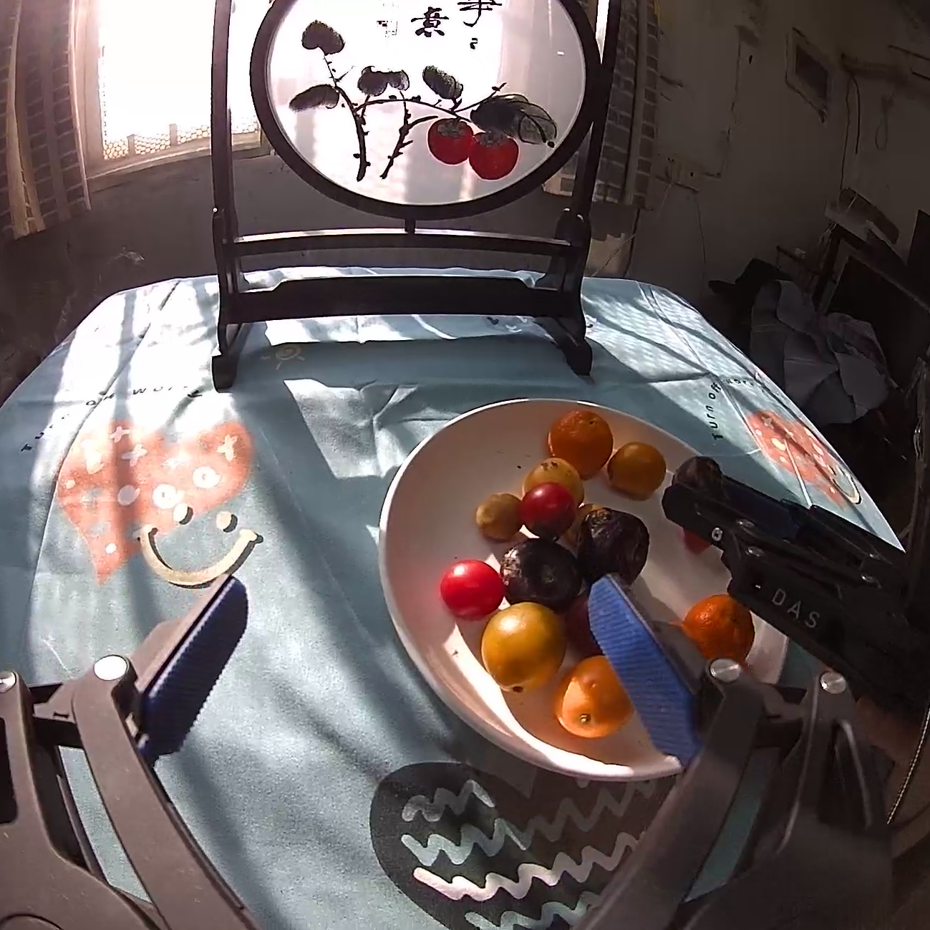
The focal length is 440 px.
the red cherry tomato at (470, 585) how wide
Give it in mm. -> 31
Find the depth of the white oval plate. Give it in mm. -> 294
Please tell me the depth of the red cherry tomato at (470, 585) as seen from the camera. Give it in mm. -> 204
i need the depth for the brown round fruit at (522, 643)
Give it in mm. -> 169
